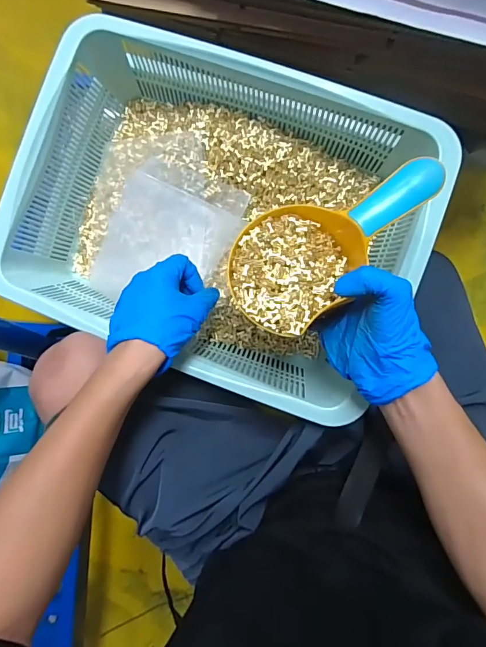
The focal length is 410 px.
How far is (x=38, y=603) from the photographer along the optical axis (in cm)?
28.7

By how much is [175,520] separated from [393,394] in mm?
241

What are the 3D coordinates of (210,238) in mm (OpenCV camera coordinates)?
(-39, -103, 470)

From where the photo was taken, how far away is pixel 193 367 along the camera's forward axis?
0.42 m

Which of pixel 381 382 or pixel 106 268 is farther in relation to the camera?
pixel 106 268

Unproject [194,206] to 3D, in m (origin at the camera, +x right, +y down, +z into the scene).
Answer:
(-0.058, -0.139, 0.468)

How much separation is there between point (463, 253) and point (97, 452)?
27.19 inches

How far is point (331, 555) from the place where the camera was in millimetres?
361

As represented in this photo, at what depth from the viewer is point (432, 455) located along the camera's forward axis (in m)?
0.34

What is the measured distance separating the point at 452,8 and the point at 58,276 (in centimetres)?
50.4

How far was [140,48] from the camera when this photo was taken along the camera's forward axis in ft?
1.40

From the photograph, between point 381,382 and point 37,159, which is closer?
point 381,382

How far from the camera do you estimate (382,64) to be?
0.42 meters

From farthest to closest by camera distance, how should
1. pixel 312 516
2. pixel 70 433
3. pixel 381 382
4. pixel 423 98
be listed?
pixel 423 98
pixel 312 516
pixel 381 382
pixel 70 433

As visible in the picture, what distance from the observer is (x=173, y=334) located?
14.00 inches

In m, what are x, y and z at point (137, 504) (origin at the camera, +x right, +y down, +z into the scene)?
(-0.108, 0.180, 0.430)

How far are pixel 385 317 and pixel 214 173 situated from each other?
0.26 metres

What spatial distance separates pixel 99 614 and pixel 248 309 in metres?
0.80

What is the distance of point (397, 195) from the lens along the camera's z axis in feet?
1.09

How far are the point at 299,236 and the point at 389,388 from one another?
0.15m

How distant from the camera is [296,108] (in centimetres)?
45.9

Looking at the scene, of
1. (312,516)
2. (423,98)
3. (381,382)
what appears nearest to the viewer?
(381,382)

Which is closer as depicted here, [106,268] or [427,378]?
[427,378]
